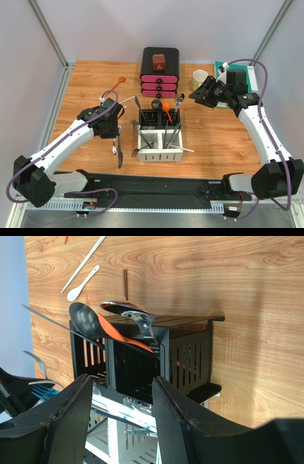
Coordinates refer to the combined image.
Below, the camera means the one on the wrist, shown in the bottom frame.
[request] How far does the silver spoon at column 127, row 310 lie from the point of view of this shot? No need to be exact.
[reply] 8 in
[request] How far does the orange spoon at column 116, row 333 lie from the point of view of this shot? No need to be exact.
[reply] 10 in
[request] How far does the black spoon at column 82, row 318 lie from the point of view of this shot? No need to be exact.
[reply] 11 in
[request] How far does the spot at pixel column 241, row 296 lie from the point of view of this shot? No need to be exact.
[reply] 13 in
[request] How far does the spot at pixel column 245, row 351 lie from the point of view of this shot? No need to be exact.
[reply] 13 in
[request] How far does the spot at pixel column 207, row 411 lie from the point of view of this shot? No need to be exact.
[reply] 4 in
